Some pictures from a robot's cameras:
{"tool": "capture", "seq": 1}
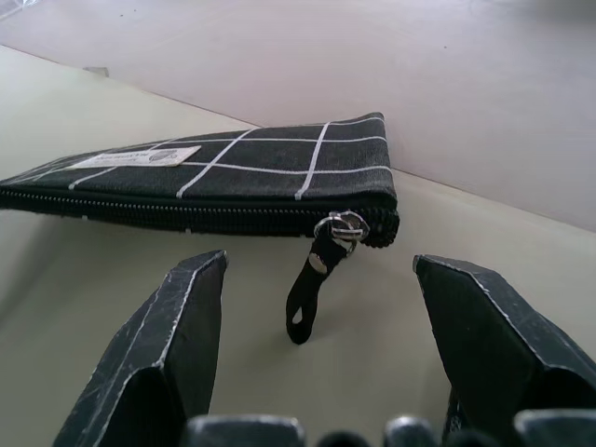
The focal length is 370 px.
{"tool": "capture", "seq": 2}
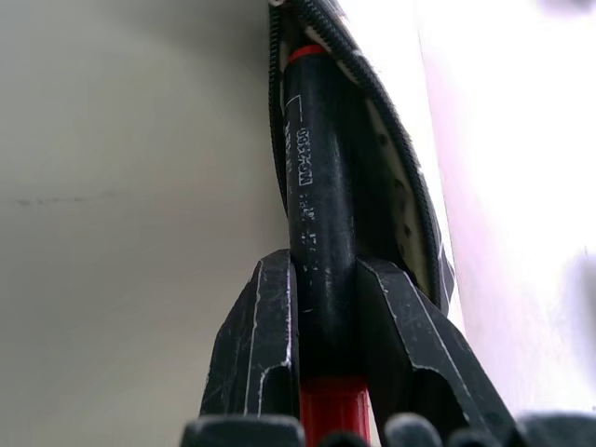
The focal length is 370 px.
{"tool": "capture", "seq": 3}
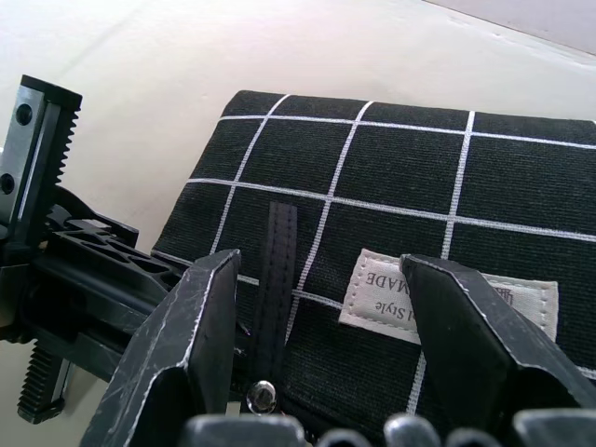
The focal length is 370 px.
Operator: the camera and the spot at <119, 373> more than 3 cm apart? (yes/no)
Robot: Yes
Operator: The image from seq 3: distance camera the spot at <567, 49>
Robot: 15.4 cm
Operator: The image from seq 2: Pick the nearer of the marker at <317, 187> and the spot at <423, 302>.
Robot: The spot at <423, 302>
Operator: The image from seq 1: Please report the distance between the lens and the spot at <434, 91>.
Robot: 22.8 cm
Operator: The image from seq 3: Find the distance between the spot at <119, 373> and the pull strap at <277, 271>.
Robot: 6.0 cm
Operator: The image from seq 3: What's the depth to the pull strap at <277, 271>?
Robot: 11.1 cm
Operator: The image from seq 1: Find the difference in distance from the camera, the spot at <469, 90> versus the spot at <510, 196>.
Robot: 5.2 cm
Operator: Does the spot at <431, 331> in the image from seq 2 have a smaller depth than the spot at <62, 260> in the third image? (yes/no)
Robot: Yes
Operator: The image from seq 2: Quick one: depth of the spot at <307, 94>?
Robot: 10.3 cm
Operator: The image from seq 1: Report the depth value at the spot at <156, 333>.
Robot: 6.1 cm
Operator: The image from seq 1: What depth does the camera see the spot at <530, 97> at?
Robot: 21.0 cm
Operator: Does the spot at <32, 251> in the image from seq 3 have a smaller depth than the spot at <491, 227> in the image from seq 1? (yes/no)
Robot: Yes
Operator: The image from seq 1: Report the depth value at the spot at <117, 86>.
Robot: 30.4 cm
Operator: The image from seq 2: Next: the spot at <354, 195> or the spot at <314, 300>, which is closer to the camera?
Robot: The spot at <314, 300>
